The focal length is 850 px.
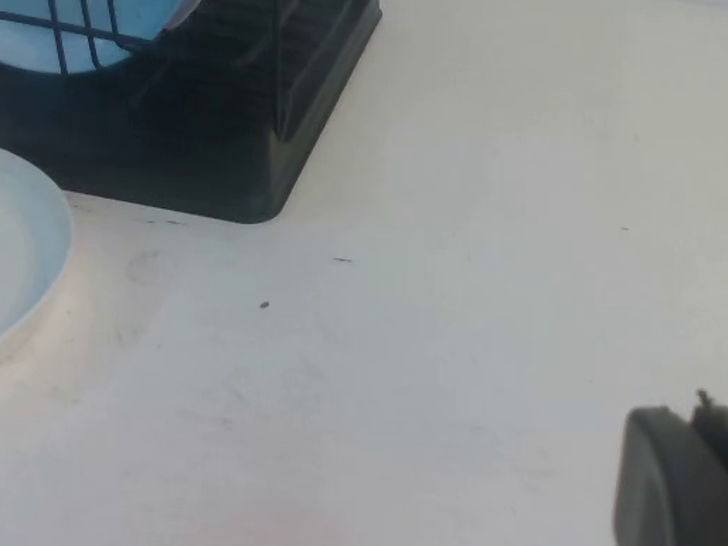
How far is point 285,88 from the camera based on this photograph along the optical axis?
433 millimetres

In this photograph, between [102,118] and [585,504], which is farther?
[102,118]

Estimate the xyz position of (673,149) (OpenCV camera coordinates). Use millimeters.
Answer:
(180, -72, 507)

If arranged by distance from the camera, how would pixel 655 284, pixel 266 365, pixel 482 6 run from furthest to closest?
pixel 482 6, pixel 655 284, pixel 266 365

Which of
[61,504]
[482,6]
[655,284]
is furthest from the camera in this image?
[482,6]

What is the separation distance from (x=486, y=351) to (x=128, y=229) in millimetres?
171

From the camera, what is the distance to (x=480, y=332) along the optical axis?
1.160 feet

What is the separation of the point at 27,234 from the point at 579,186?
0.28 m

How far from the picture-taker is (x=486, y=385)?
12.91 inches

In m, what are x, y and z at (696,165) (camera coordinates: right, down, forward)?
(0.188, -0.061, 0.494)

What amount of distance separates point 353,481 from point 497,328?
105 mm

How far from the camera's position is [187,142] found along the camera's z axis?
0.39m

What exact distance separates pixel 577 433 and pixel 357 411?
0.08 m

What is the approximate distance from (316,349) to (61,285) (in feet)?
0.36

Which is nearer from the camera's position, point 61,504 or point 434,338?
point 61,504

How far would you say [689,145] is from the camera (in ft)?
1.69

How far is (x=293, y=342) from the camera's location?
13.31 inches

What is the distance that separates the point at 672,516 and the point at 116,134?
0.35m

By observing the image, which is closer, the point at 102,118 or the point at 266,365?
the point at 266,365

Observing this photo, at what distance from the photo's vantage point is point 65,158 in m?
0.41

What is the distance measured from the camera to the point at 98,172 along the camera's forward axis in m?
0.41

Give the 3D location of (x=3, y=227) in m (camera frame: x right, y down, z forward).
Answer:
(-0.160, -0.020, 0.383)

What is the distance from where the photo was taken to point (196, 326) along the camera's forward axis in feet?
1.12
